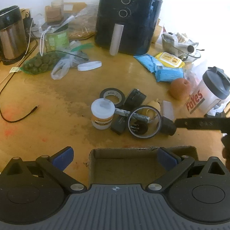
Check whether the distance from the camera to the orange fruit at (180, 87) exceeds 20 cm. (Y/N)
Y
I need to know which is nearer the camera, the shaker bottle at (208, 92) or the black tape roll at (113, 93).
shaker bottle
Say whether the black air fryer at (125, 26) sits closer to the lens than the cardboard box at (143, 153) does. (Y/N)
N
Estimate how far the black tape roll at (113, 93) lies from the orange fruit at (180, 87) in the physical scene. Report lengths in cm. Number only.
22.4
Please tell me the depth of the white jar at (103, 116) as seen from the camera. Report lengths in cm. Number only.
28.5
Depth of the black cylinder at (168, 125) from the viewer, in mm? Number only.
324
